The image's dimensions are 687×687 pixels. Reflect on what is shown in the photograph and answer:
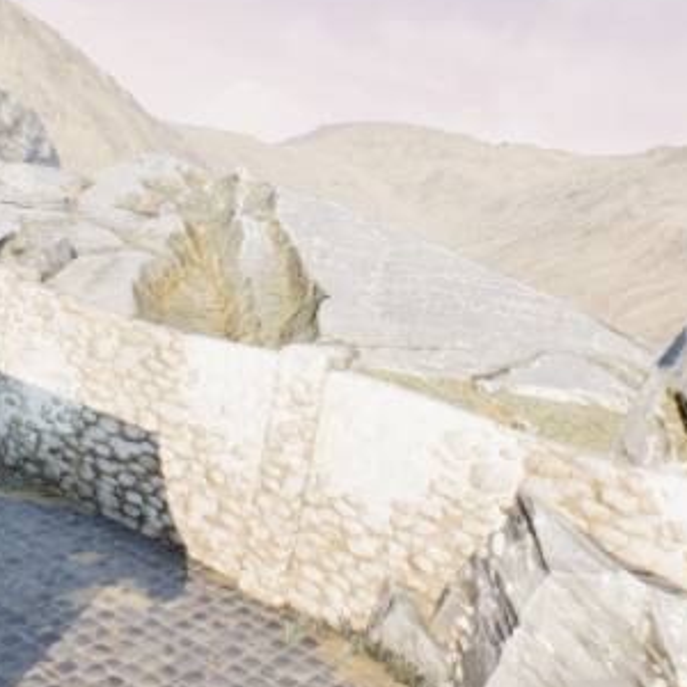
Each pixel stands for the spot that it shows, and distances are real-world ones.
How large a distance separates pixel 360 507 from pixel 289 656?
179cm

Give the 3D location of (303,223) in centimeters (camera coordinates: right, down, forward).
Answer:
(-95, -308, 1819)

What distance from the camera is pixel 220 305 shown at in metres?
16.4

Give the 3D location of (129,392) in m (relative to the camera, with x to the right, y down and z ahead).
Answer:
(-3.17, 0.67, 11.41)

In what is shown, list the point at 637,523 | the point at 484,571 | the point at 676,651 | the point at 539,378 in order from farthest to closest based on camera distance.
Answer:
1. the point at 539,378
2. the point at 484,571
3. the point at 637,523
4. the point at 676,651

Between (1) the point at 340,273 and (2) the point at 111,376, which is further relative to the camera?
(1) the point at 340,273

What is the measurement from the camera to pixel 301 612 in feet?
30.9

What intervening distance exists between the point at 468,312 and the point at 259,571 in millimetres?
6111

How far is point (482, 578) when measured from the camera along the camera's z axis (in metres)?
8.32

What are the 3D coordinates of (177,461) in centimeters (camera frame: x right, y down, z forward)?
(-233, 161, 1092)

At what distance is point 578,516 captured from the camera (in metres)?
7.92

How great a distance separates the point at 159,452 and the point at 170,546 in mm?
1319

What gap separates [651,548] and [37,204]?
20.4 m

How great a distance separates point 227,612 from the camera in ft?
31.2

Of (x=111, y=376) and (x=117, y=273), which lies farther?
(x=117, y=273)

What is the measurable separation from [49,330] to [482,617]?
26.8ft

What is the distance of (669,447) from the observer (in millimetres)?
9342

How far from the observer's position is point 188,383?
1078 centimetres

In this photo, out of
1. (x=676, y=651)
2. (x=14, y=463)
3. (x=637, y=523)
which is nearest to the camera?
(x=676, y=651)

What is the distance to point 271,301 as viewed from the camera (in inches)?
620

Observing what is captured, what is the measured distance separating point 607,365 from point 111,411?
7.84m

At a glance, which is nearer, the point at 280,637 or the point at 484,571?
the point at 484,571

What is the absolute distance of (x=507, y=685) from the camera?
7.73 meters
